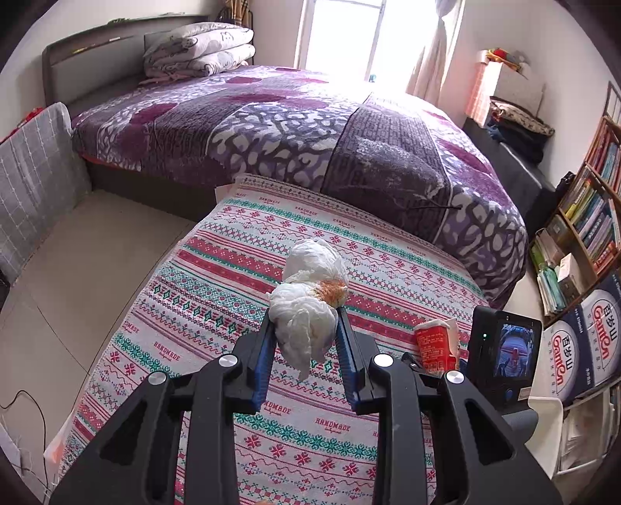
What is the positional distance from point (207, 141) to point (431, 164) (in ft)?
1.682

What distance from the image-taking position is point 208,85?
2.756 ft

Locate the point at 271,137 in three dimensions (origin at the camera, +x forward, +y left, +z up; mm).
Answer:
(455, 73, 252)

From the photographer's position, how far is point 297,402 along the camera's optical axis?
22.8 cm

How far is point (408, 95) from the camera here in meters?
1.263

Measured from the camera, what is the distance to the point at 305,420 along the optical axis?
21.6cm

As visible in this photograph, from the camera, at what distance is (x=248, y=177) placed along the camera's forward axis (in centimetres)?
45.7

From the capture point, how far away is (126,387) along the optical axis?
0.191 meters

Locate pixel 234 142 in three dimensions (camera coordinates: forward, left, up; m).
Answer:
(0.463, 0.156, 0.249)

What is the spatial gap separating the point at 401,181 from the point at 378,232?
0.390 ft

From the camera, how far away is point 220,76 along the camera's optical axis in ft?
3.306

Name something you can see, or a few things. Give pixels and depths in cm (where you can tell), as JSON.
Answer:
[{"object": "bookshelf", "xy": [590, 202]}, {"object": "purple blanket", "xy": [295, 128], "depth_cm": 47.5}, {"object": "patterned tablecloth", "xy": [241, 249], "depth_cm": 34.2}, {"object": "crumpled white tissue wad", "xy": [307, 326], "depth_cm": 9.2}]

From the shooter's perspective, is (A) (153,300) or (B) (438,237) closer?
(A) (153,300)

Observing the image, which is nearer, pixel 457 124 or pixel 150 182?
pixel 150 182

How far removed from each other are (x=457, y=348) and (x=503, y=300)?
400mm

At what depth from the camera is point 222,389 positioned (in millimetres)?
62

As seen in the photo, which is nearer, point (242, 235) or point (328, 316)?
point (328, 316)

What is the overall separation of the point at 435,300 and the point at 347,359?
0.314 m
